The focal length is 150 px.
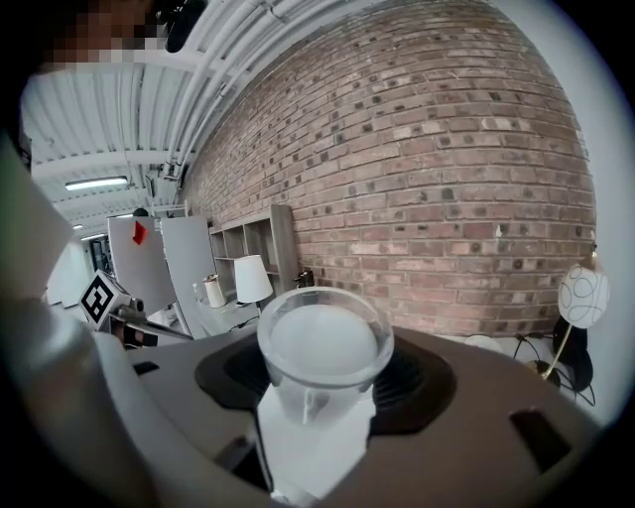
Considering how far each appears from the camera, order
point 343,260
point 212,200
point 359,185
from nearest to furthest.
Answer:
point 359,185 < point 343,260 < point 212,200

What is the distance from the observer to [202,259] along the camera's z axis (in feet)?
4.405

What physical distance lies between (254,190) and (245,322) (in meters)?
0.822

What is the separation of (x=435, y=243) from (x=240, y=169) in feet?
4.212

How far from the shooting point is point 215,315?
2.678 feet

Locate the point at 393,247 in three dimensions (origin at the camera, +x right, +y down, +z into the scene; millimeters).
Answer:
(263, -17, 519)

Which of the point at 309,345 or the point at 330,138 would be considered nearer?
the point at 309,345

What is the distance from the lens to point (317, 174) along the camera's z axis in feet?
2.083

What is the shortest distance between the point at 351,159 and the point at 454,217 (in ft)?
1.407

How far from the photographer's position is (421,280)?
48.1cm

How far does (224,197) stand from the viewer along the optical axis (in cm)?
120.2

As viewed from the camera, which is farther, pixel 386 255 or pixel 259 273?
pixel 259 273

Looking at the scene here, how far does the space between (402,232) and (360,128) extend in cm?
43.7

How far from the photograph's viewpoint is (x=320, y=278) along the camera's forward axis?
0.739 m

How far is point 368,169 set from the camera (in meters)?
0.509

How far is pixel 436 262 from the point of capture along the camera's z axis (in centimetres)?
44.2

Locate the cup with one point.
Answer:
(323, 341)

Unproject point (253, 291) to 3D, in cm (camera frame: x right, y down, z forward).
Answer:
(-27.4, 15.8, 56.5)
